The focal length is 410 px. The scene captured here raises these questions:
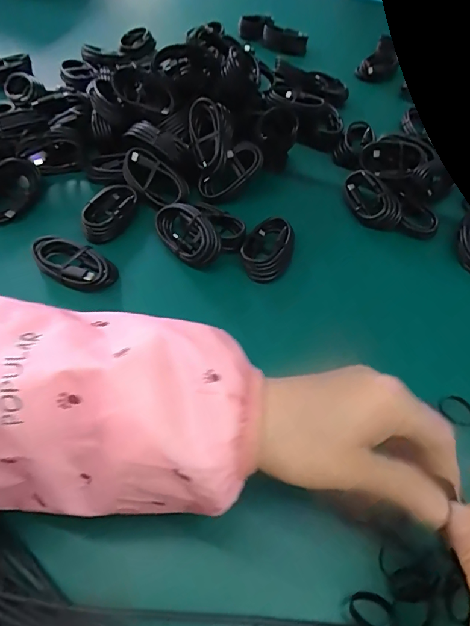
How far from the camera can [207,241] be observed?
1.237 ft

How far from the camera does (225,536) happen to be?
0.267m

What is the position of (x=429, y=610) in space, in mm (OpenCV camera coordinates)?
(118, 180, 251)

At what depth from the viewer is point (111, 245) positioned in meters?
0.409

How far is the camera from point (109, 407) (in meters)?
0.184

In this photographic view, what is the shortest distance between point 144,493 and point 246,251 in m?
0.244

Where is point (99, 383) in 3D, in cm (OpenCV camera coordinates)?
(-5.9, 3.1, 18.2)

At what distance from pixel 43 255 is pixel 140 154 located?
5.68 inches

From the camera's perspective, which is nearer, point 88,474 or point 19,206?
point 88,474

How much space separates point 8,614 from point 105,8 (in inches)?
40.63

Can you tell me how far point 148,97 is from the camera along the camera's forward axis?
1.501 feet

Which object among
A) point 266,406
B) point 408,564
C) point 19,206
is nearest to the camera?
point 266,406

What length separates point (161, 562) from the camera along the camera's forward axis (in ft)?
0.871

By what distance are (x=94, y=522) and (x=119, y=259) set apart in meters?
0.228

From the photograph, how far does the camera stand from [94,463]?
0.666 feet

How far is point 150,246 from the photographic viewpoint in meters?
0.403

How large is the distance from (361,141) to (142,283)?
0.334 m

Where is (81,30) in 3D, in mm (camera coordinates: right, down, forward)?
(-297, -547, 801)

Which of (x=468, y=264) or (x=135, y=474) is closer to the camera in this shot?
(x=135, y=474)

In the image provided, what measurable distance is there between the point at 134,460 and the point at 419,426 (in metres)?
0.141

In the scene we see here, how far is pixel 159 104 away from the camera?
0.455 m

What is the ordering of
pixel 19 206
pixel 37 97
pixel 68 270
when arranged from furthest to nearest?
1. pixel 37 97
2. pixel 19 206
3. pixel 68 270

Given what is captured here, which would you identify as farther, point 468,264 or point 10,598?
point 468,264
